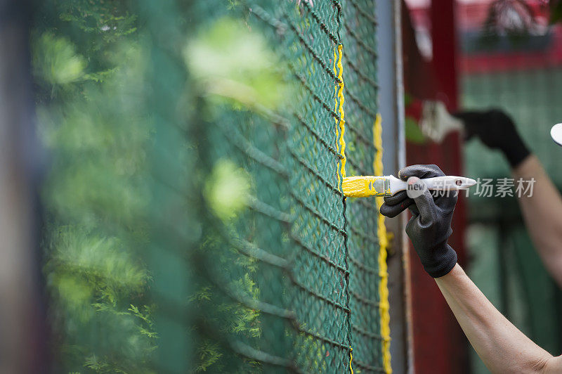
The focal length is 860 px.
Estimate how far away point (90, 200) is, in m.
0.80
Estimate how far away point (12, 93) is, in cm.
77.7
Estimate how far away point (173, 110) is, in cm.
80.4
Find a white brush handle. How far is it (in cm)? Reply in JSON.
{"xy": [434, 183], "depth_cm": 125.9}
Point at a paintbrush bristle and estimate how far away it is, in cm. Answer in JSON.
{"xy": [361, 186], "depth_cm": 118.9}
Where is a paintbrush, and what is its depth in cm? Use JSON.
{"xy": [399, 185], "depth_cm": 125.4}
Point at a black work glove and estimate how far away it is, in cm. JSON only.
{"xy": [427, 220], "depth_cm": 128.8}
